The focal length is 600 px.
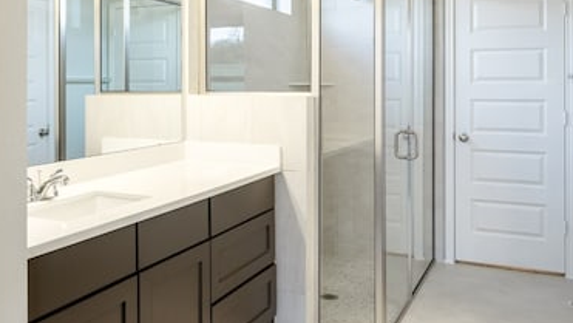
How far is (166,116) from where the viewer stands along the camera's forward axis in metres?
3.03

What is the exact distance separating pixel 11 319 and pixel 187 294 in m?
1.01

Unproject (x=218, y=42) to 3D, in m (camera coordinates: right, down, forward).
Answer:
(-0.37, -0.64, 3.22)

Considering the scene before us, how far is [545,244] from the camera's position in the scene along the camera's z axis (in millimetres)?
4391

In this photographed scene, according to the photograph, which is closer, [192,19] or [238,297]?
[238,297]

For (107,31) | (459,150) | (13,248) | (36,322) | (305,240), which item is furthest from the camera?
(459,150)

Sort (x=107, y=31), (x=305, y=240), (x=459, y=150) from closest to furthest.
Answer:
(x=107, y=31), (x=305, y=240), (x=459, y=150)

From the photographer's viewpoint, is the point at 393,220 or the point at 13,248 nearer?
the point at 13,248

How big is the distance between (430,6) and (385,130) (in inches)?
59.7

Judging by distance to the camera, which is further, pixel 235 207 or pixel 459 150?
pixel 459 150

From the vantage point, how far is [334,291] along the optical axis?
319 centimetres

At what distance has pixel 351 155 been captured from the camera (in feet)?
10.3

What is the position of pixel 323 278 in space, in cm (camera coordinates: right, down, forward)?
(18, 59, 315)

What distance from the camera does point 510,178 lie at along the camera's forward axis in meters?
4.43

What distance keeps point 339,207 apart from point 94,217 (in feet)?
5.20

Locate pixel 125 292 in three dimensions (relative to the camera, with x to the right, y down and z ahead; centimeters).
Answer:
(-50, 41, 189)

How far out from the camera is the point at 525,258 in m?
4.45

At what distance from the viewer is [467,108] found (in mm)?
4446

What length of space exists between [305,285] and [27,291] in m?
1.82

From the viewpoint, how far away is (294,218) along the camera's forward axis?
9.93 ft

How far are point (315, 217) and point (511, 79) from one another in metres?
2.09

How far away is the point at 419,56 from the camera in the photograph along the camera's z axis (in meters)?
3.88

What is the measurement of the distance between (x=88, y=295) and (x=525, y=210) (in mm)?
3513
